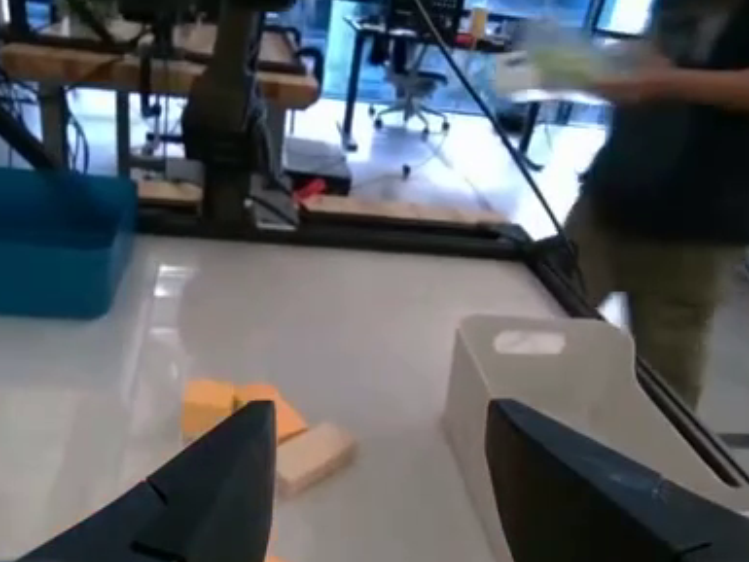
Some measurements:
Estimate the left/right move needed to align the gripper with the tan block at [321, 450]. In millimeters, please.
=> 21 millimeters to the left.
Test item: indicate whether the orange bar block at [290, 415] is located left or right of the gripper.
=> Left.
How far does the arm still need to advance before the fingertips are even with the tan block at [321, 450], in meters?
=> Around 0.268 meters.
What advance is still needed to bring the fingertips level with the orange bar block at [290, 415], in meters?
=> Around 0.297 meters.
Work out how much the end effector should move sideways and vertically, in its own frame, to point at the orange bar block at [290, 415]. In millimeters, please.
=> 43 millimeters to the left, 156 millimeters down.
